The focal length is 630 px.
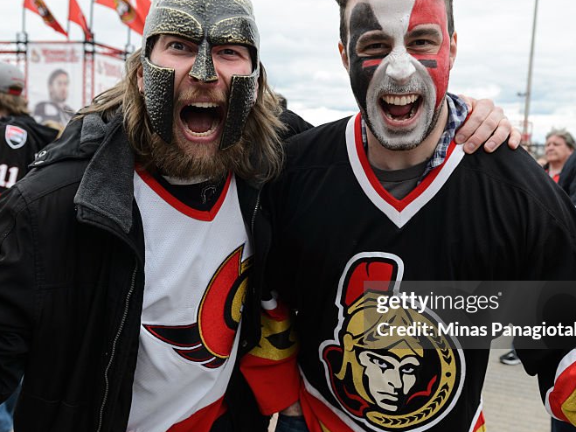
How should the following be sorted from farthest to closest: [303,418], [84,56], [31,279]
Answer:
[84,56], [303,418], [31,279]

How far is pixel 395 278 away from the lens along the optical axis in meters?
2.04

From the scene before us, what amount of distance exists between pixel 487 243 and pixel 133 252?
108 cm

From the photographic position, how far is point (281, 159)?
2.26m

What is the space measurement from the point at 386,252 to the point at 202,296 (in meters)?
0.60

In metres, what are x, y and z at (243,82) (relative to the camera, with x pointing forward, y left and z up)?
(2.01, 0.14, 0.42)

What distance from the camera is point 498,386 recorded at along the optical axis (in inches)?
212

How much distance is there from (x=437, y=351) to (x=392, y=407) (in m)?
0.24

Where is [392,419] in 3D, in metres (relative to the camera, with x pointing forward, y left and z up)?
(2.10, -0.35, -0.67)

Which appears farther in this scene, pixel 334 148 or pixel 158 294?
pixel 334 148

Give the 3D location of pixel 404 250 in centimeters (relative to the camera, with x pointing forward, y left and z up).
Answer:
(202, -37, -11)

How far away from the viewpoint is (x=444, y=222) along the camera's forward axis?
200 centimetres

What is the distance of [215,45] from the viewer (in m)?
2.00

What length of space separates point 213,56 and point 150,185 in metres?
0.46

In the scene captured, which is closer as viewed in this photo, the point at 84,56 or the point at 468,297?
the point at 468,297

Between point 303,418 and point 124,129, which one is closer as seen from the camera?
point 124,129

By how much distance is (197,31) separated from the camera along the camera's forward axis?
1.97 m

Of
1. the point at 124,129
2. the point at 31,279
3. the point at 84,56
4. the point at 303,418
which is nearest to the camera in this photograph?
the point at 31,279

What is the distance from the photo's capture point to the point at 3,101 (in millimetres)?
4342

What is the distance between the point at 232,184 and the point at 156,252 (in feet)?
1.24

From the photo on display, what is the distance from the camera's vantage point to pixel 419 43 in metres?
2.10

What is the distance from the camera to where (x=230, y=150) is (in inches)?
80.4

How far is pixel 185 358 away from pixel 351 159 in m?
0.87
